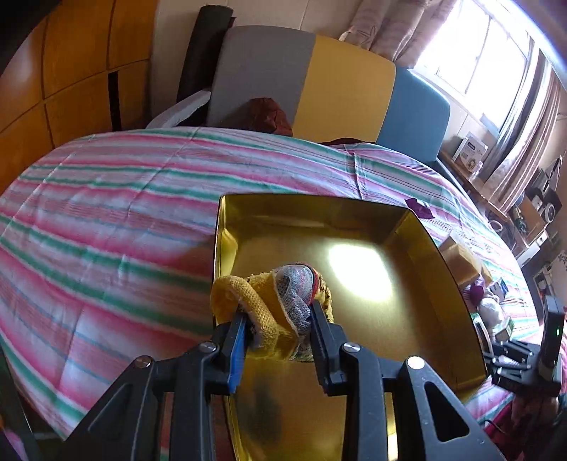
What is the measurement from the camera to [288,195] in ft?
0.810

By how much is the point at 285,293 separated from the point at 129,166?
38.2cm

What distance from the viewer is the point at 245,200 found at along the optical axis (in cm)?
23.9

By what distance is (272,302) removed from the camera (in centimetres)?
10.1

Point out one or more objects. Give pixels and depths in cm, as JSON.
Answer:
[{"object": "sofa", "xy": [318, 89], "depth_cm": 70.5}, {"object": "gold tray", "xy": [449, 298], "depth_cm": 21.2}]

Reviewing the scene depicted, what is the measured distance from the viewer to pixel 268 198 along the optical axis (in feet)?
0.806

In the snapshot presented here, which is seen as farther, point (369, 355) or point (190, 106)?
point (190, 106)

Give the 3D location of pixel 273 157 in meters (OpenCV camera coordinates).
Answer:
(-0.011, -0.169, 0.384)

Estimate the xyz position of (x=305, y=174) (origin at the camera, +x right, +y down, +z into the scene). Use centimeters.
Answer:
(4.7, -12.9, 36.8)

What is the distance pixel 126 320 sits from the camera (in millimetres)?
166

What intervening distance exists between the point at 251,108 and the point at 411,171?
0.660 metres

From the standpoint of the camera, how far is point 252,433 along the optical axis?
13.1 cm

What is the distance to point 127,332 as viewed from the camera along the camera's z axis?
15.9 centimetres

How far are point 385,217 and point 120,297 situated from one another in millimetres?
353

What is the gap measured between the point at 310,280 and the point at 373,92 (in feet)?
3.161

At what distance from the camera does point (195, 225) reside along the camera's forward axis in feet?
0.839

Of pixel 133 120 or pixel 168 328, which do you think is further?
pixel 133 120

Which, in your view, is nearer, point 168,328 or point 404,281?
point 168,328
